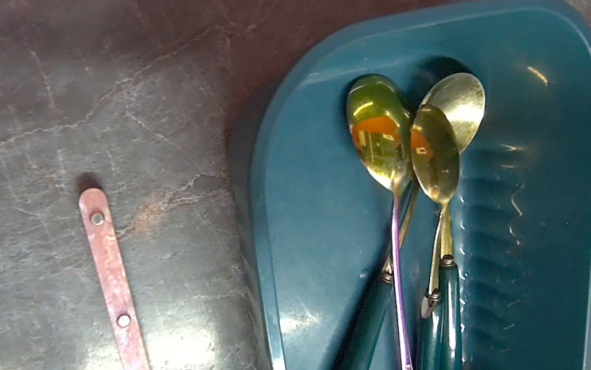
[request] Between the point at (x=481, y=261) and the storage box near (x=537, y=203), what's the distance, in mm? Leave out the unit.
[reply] 49
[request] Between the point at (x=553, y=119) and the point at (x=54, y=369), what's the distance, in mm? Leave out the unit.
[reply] 260
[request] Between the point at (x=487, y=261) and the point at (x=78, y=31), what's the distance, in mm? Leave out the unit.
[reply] 250
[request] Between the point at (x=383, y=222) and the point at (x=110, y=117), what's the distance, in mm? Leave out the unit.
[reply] 156
